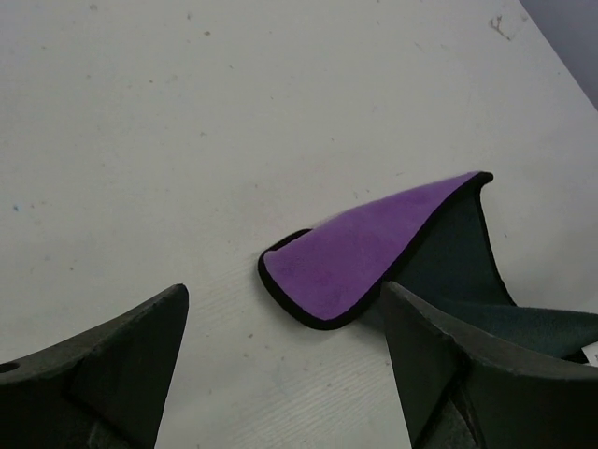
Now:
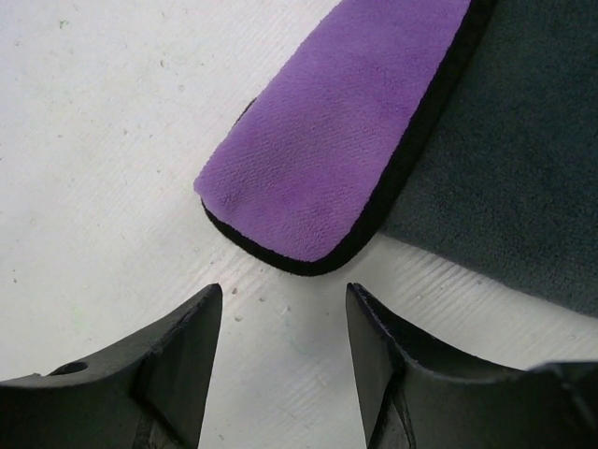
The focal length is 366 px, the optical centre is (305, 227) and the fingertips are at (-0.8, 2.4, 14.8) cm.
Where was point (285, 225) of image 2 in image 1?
[313, 295]
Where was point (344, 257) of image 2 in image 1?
[339, 324]
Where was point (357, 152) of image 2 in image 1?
[361, 273]
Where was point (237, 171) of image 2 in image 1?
[297, 258]
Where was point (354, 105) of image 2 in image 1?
[365, 251]
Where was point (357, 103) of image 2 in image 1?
[367, 251]
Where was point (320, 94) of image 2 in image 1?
[351, 240]
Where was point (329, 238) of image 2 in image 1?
[336, 309]
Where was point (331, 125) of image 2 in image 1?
[352, 256]
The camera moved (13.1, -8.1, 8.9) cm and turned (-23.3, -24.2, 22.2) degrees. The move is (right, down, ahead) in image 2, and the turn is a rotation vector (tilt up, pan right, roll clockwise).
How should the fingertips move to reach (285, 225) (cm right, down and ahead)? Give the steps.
In image 1: (313, 295)
Lens distortion: small
Corrected for the turn = (313, 295) rotated by (23.3, 24.2, -22.2) degrees = (477, 102)
Parallax in x = 477 − 285 = 192 px
Pixels from centre = 477 − 305 = 172 px
Depth = (focal length × move right − pixels from centre × move ahead) / parallax = (366 × 13.1 − 172 × 8.9) / 192 = (4794.6 − 1530.8) / 192 = 3263.8 / 192 = 17.0 cm
Right of the camera = (x − centre x) × depth / focal length = (285 − 305) × 17.0 / 366 = -0.9 cm
Down from the camera = (y − centre y) × depth / focal length = (225 − 227) × 17.0 / 366 = -0.1 cm
Offset = (right, down, depth) − fingertips = (-0.9, -0.1, 17.0) − (-0.8, 2.4, 14.8) = (-0.1, -2.5, 2.2) cm
Would closing now pinch that exact spot? no
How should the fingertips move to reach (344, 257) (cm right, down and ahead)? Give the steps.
In image 1: (339, 324)
Lens distortion: small
Corrected for the turn = (339, 324) rotated by (23.3, 24.2, -22.2) degrees = (518, 121)
Parallax in x = 518 − 344 = 174 px
Pixels from centre = 518 − 305 = 213 px
Depth = (focal length × move right − pixels from centre × move ahead) / parallax = (366 × 13.1 − 213 × 8.9) / 174 = (4794.6 − 1895.7) / 174 = 2898.9 / 174 = 16.7 cm
Right of the camera = (x − centre x) × depth / focal length = (344 − 305) × 16.7 / 366 = 1.8 cm
Down from the camera = (y − centre y) × depth / focal length = (257 − 227) × 16.7 / 366 = 1.4 cm
Offset = (right, down, depth) − fingertips = (1.8, 1.4, 16.7) − (-0.8, 2.4, 14.8) = (2.6, -1.0, 1.9) cm
Would closing now pinch that exact spot? no
